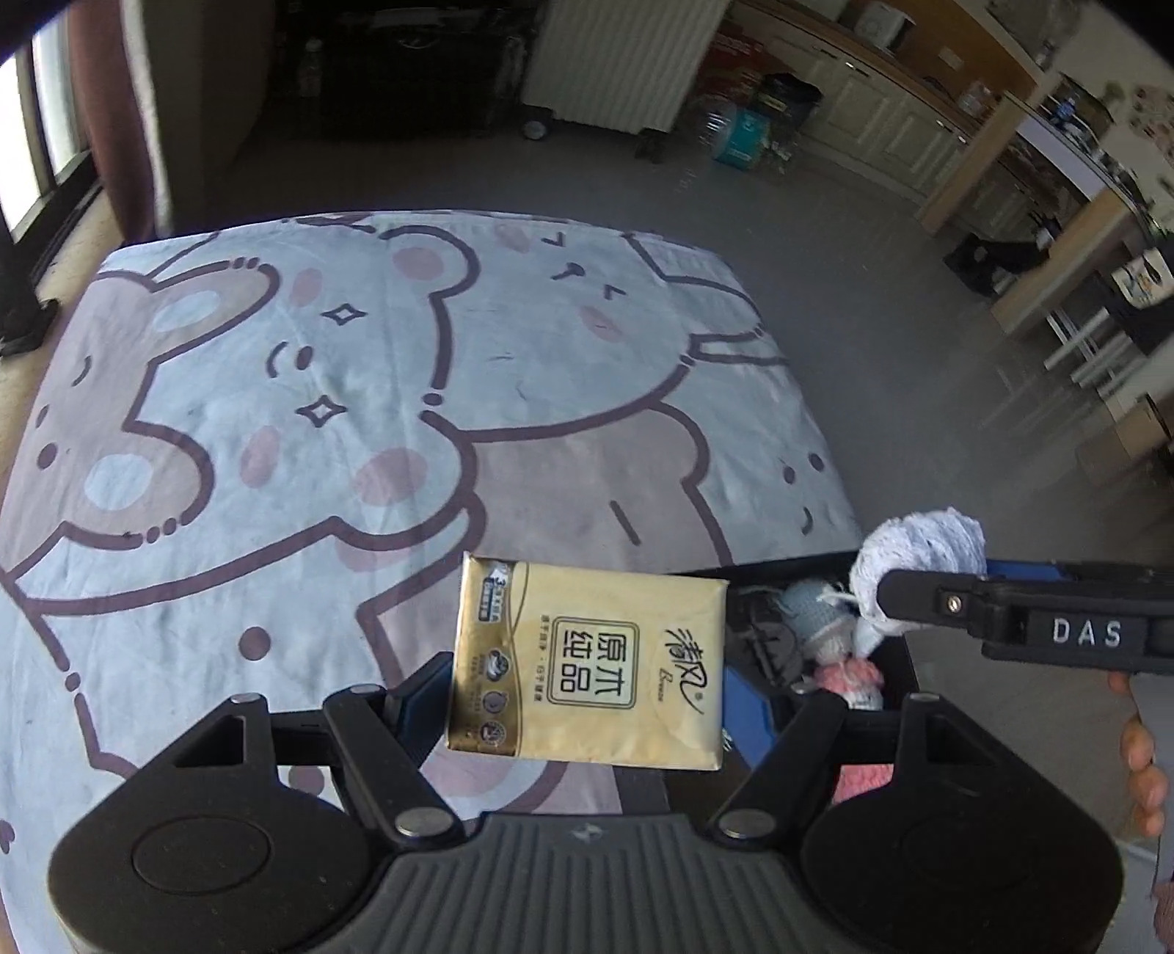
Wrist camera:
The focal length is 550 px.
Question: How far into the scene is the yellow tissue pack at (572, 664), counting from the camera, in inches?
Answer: approximately 5.2 inches

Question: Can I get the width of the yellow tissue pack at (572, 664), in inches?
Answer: approximately 2.6 inches

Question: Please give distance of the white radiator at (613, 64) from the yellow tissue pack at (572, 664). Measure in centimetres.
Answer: approximately 121.5 centimetres

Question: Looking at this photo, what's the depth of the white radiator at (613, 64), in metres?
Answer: approximately 0.817 metres

